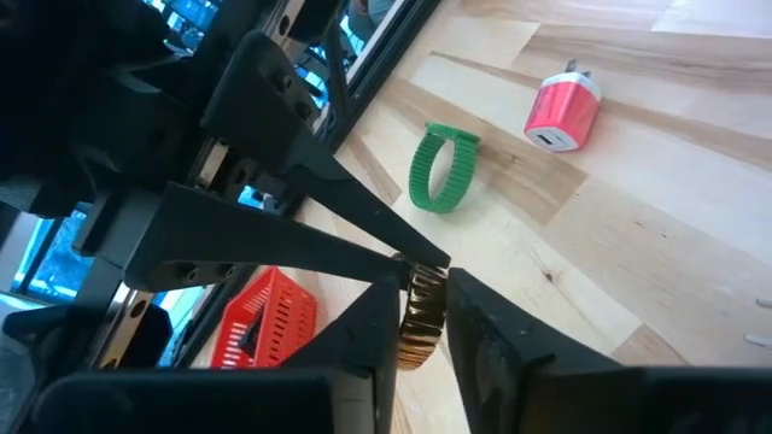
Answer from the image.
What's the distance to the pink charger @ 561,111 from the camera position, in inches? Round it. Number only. 8
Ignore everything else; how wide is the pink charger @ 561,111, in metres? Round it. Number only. 0.03
